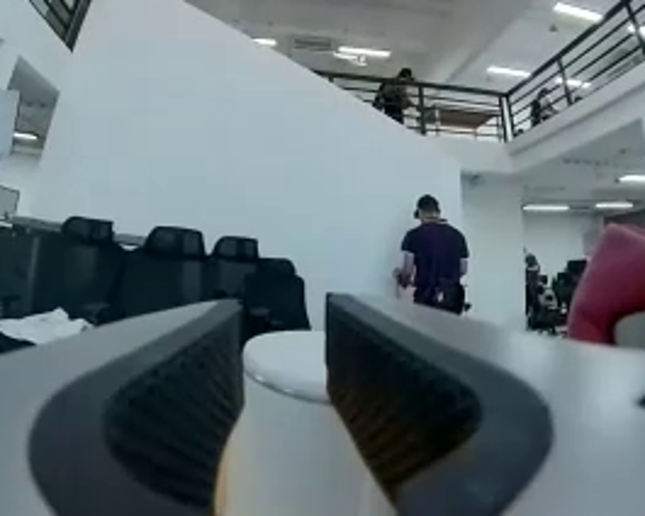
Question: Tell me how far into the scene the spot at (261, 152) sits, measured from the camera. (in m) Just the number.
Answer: 3.252

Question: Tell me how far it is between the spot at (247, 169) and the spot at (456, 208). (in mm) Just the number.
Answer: 2128

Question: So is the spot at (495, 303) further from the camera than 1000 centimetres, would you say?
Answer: no

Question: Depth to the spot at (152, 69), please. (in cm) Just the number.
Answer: 300.1

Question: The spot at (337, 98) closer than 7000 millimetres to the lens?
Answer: yes

